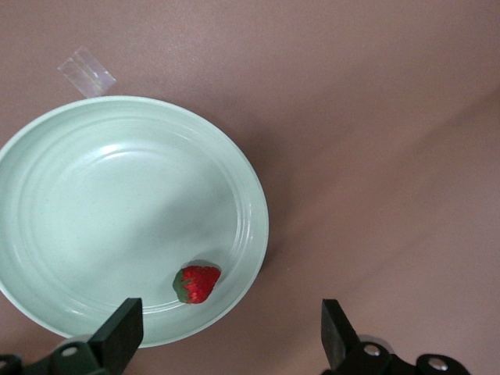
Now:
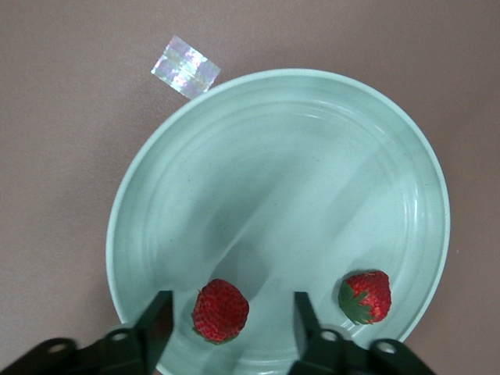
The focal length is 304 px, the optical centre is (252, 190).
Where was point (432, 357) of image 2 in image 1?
[250, 345]
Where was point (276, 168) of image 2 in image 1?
[144, 167]
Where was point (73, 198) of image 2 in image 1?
out of view
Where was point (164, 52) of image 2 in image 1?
[71, 56]
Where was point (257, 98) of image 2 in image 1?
[134, 112]
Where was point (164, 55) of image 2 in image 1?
[71, 58]
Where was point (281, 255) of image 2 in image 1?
[136, 234]
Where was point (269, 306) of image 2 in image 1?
[117, 271]
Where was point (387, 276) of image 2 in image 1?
[217, 273]
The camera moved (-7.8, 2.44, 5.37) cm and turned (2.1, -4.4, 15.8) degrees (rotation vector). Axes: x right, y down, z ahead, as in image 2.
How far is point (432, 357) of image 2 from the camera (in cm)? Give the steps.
Match in image 1: (250, 345)
Lens distortion: small
With the camera's turn undone = (250, 345) rotated by (-2.1, 4.4, -15.8) degrees = (318, 352)
Disparity in x = 318 − 432 = -114 px
Pixels from centre = 318 − 252 = 66 px
Depth = (focal length × move right − pixels from centre × move ahead) / disparity = (304 × (-7.8) − 66 × 5.37) / (-114) = (-2371.2 − 354.42) / (-114) = -2725.62 / (-114) = 23.9 cm
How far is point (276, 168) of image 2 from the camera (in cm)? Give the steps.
Match in image 1: (144, 167)
Lens distortion: small
With the camera's turn undone = (144, 167) rotated by (-2.1, 4.4, -15.8) degrees = (169, 205)
Disparity in x = 169 − 276 = -107 px
Pixels from centre = 169 − 252 = -83 px
Depth = (focal length × move right − pixels from centre × move ahead) / disparity = (304 × (-7.8) − (-83) × 5.37) / (-107) = (-2371.2 − (-445.71)) / (-107) = -1925.49 / (-107) = 18.0 cm
